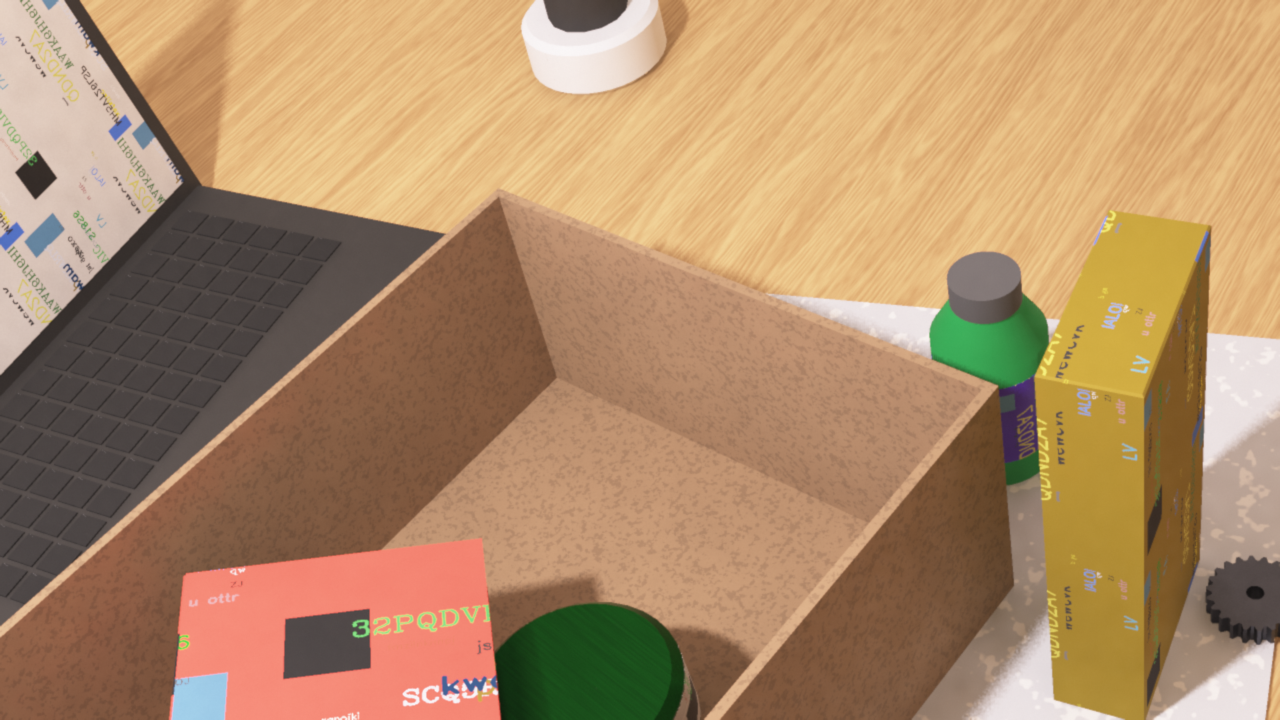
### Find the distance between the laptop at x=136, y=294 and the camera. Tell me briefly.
98.8 cm or so.

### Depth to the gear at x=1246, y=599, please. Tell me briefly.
Looks like 71.0 cm.

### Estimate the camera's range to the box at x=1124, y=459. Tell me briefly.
Roughly 58.7 cm.

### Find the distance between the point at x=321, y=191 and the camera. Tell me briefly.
104.4 cm or so.

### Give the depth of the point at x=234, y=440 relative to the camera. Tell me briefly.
About 73.1 cm from the camera.

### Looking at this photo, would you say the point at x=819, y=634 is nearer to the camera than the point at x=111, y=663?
yep

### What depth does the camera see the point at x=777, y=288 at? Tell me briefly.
It's 90.9 cm away.

